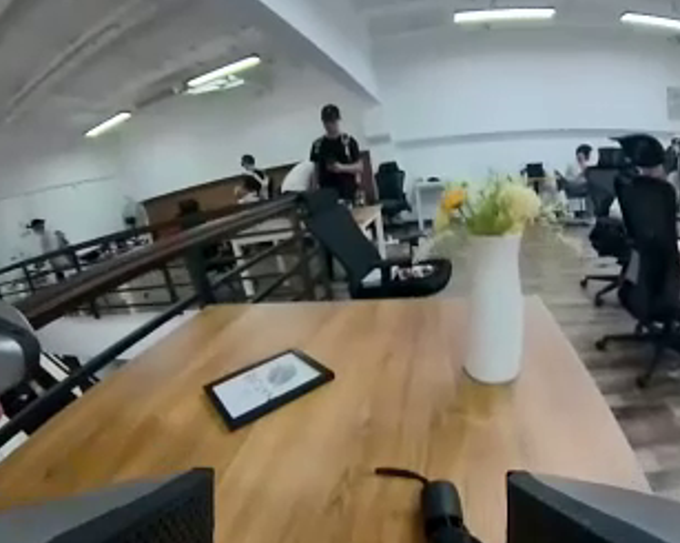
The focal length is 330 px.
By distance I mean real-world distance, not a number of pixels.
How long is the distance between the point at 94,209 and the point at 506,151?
24.831 feet

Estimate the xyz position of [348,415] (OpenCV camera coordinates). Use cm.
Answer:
(1.2, 22.0, 48.3)

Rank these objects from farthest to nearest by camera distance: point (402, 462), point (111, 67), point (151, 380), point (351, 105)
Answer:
point (351, 105)
point (111, 67)
point (151, 380)
point (402, 462)

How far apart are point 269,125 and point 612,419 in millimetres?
6225

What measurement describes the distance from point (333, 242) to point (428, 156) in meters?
4.209

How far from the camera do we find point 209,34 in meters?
3.869

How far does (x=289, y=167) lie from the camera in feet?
19.395

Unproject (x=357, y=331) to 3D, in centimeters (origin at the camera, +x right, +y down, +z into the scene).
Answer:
(4.0, 13.8, 76.2)

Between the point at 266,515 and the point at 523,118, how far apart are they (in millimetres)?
6170

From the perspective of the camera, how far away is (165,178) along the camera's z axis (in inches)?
252.98

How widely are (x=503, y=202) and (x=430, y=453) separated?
1.154 feet

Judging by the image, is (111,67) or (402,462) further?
(111,67)

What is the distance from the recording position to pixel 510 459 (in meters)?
0.344

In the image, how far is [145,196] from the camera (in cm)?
665.9

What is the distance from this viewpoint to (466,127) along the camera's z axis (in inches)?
203.80

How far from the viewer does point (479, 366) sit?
50.5 cm

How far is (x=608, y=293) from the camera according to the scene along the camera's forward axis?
2.413 meters

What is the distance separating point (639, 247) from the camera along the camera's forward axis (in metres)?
1.296

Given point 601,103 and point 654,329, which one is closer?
point 654,329

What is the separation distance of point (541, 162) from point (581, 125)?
37.48 inches

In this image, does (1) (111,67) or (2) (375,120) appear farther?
(2) (375,120)

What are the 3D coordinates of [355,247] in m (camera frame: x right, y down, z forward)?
(0.098, -0.157, 2.133)

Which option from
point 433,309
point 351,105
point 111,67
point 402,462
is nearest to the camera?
point 402,462
